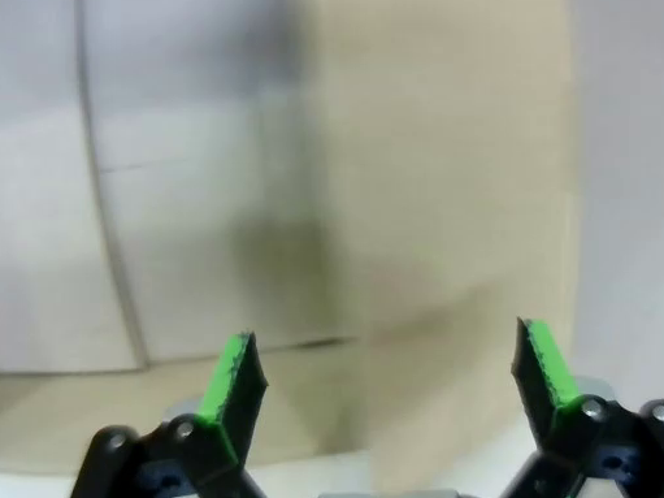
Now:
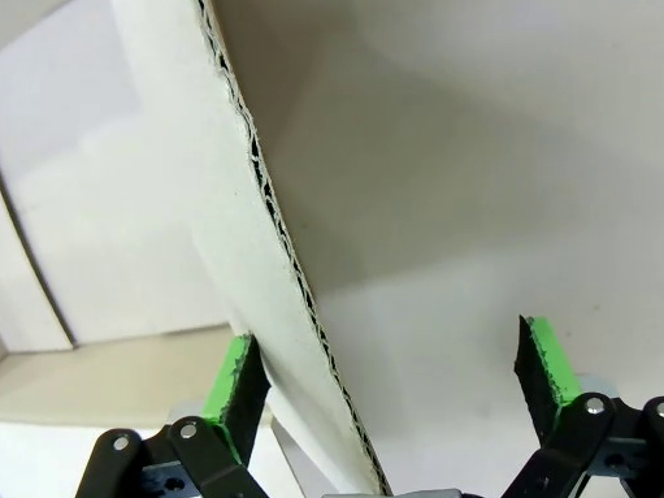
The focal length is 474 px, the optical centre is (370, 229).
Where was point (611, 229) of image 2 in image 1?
out of view
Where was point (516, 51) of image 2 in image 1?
[645, 123]
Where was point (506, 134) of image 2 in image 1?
[631, 180]
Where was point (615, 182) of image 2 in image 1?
out of view
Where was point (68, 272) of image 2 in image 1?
[172, 265]
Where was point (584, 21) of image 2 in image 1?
out of view
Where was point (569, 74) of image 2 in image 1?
out of view
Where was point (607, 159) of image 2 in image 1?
out of view
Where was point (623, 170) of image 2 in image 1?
out of view
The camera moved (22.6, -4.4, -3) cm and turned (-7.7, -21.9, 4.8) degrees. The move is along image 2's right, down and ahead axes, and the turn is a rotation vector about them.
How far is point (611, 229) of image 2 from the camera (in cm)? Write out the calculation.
Match in image 1: out of view, so can't triangulate
Depth ≈ 26.2 cm
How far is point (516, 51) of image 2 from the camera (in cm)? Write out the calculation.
Match in image 1: (645, 123)
Lens distortion: too large to triangulate
Depth ≈ 23.3 cm
